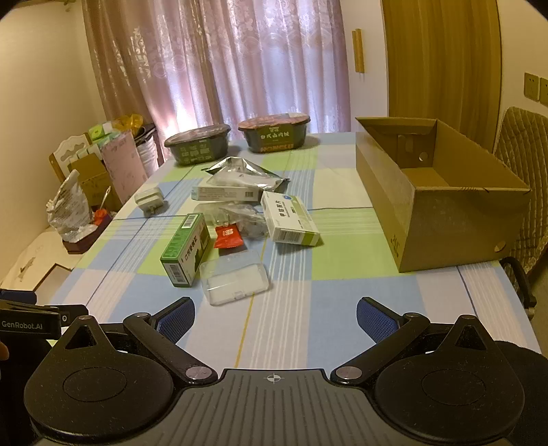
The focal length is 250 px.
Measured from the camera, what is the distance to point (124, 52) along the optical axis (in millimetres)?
1262

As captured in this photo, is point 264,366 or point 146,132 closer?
point 264,366

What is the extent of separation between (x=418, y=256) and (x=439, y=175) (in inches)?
13.39

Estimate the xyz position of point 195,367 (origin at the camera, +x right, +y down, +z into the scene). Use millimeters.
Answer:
(-20, 34, 59)

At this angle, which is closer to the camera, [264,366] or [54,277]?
[264,366]

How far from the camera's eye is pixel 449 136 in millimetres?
426

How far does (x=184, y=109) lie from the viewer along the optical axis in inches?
59.56

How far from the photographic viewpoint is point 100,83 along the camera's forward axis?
54.69 inches

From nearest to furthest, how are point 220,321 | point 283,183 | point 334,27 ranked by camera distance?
1. point 220,321
2. point 283,183
3. point 334,27

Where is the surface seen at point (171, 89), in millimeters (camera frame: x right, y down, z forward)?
(-685, -998, 1433)

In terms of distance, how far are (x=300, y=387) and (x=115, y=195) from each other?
4.639 feet

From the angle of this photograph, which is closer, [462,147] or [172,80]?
[462,147]

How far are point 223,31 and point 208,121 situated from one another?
63.7cm

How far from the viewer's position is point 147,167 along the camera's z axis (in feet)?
5.07

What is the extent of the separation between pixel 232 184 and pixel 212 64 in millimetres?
1334

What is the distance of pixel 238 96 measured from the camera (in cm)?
149.0

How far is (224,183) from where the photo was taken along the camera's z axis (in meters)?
0.50

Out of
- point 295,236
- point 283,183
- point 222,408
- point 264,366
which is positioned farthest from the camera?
point 283,183

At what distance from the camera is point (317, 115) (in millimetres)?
1531

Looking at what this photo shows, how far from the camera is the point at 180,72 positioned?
1350 mm

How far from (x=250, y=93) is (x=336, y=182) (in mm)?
1277

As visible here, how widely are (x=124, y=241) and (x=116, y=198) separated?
2.934ft

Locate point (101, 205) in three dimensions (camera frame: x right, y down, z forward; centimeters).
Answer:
(-87.4, -16.2, 109.6)
